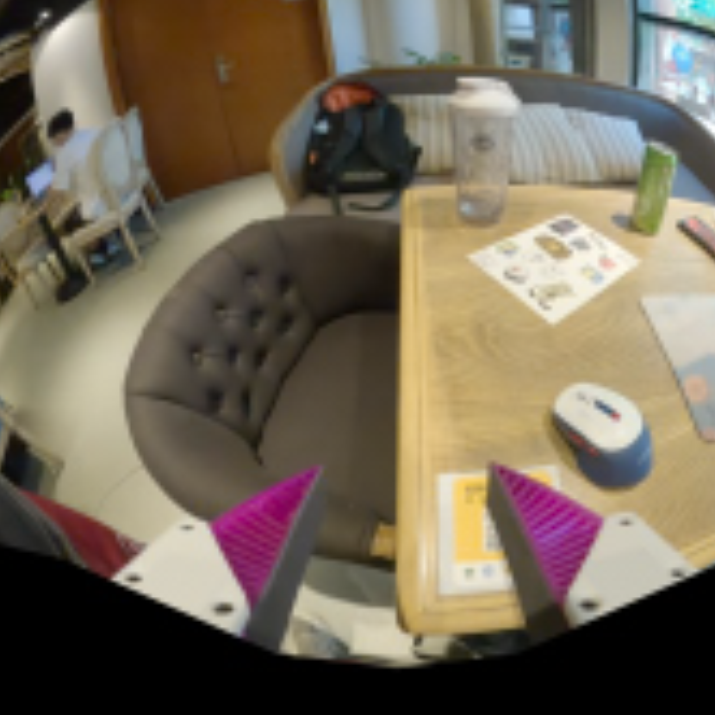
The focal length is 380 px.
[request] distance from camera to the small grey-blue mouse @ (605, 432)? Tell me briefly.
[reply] The small grey-blue mouse @ (605, 432) appears at a camera distance of 25 cm.
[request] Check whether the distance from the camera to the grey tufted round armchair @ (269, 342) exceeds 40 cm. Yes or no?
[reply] Yes
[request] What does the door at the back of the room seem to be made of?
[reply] It seems to be made of wood.
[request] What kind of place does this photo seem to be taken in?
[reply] It looks like an indoor seating area, such as a café or lounge.
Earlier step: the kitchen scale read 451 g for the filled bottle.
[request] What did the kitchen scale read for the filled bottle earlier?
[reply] The scale read 451 g.
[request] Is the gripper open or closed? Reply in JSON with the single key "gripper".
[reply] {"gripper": "open"}
